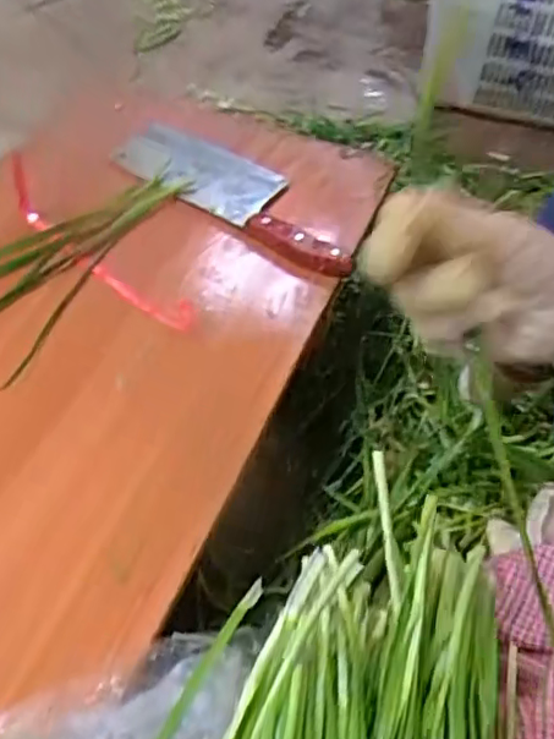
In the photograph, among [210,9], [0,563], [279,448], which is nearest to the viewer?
[0,563]

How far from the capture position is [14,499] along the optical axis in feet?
1.792

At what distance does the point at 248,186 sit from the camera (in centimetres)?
72.5

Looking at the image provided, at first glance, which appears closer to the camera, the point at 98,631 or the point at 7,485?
the point at 98,631

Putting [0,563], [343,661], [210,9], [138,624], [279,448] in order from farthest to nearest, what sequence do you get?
[210,9] > [279,448] > [0,563] > [138,624] > [343,661]

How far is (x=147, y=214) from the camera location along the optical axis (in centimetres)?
68.2

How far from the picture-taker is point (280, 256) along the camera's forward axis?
66.9 centimetres

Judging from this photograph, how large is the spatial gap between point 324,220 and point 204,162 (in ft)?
0.550

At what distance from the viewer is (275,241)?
2.181 ft

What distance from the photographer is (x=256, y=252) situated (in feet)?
2.226

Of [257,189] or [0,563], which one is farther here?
[257,189]

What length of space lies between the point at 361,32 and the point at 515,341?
1.543m

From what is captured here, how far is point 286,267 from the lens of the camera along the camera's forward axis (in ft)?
2.206

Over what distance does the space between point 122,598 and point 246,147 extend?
1.705 feet

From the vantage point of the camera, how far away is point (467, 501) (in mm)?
659

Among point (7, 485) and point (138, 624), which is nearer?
point (138, 624)

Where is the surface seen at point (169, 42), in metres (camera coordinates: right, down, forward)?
(-0.228, -0.692, 1.503)

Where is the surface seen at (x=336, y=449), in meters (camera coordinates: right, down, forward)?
(0.060, 0.081, 0.695)

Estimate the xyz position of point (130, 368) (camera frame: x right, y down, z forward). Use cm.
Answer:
(-12.1, 0.0, 57.3)

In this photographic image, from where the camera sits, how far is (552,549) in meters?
0.466

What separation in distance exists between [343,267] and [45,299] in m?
0.266

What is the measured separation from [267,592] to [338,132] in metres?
0.949

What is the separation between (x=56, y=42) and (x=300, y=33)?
0.536 meters
